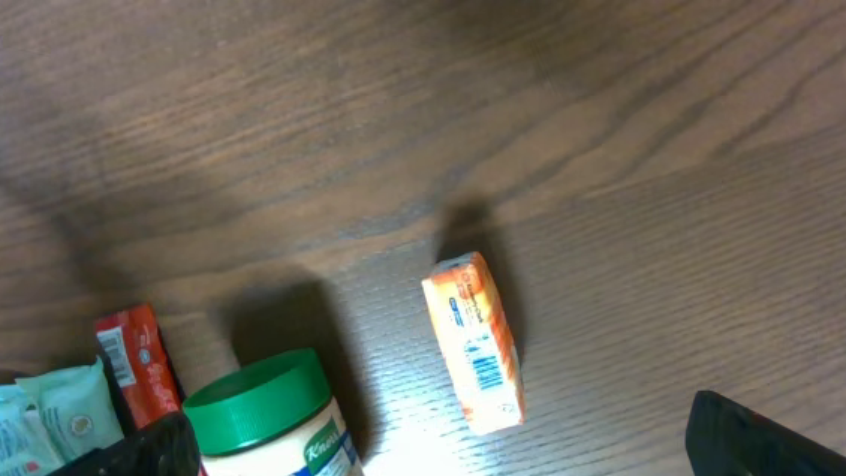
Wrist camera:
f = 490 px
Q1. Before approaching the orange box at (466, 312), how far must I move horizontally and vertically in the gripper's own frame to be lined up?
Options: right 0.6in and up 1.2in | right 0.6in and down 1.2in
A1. right 0.6in and down 1.2in

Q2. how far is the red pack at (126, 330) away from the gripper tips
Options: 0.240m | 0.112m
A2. 0.240m

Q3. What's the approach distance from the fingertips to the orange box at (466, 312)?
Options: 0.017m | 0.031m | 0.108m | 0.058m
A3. 0.108m

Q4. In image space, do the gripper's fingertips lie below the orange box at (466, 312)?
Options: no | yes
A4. yes

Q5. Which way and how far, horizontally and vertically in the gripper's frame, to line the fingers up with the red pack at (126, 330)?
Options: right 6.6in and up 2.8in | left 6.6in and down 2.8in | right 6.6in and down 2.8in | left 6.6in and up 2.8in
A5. left 6.6in and down 2.8in

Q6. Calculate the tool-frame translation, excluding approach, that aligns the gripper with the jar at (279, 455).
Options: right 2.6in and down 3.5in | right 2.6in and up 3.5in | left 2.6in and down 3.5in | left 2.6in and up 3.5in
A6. left 2.6in and down 3.5in

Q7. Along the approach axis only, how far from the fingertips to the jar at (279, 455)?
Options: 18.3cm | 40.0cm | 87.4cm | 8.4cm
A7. 8.4cm

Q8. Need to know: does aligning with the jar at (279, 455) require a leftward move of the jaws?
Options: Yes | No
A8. Yes

